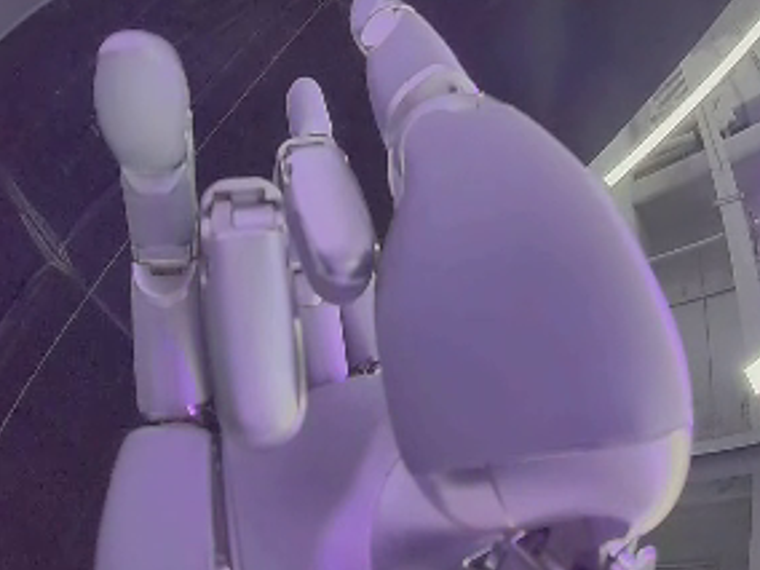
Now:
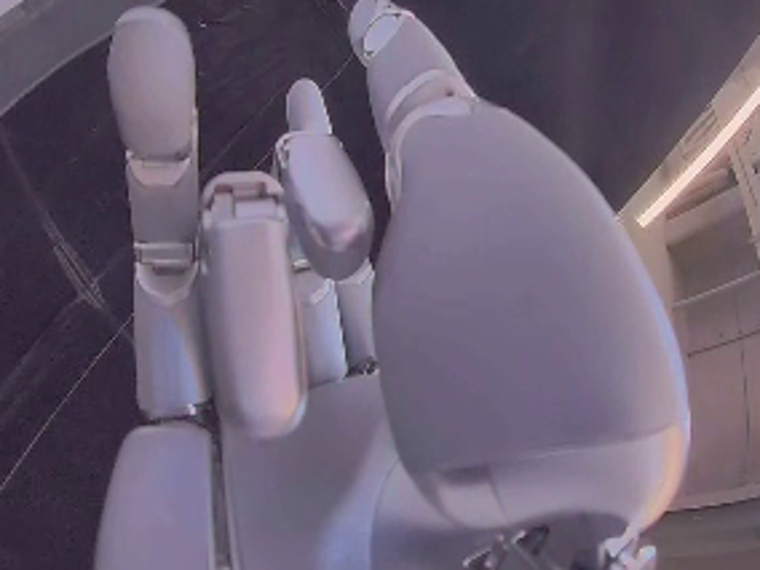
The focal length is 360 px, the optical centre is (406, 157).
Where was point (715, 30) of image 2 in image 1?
out of view
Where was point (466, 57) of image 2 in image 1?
[434, 10]
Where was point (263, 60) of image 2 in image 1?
[227, 13]
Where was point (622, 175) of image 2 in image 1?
[588, 131]
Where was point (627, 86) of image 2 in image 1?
[595, 44]
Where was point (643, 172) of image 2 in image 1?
[610, 130]
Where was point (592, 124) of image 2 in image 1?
[559, 80]
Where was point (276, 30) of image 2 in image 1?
out of view
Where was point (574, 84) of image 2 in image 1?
[541, 39]
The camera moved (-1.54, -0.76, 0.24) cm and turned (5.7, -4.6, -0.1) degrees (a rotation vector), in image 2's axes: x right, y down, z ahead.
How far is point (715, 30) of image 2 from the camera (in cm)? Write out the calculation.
Same point in image 1: out of view, so can't triangulate
Depth by eye ≈ 93.9 cm
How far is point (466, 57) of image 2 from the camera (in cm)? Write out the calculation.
Same point in image 1: (434, 10)
Lens distortion: too large to triangulate
Depth by eye ≈ 105.1 cm
